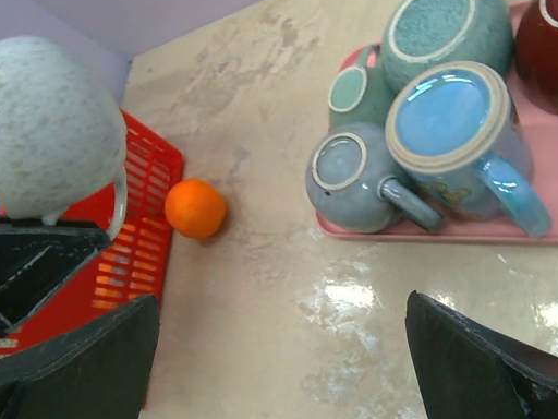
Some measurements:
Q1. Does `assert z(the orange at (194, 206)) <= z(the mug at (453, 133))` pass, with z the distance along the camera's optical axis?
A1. No

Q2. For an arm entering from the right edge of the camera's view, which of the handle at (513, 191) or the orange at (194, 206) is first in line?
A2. The handle

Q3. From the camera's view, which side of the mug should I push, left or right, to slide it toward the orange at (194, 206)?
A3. Right

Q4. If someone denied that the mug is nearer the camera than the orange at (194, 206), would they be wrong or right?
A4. Wrong

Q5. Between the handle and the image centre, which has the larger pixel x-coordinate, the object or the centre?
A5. The object

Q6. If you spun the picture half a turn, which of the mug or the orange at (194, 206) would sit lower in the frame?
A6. The mug

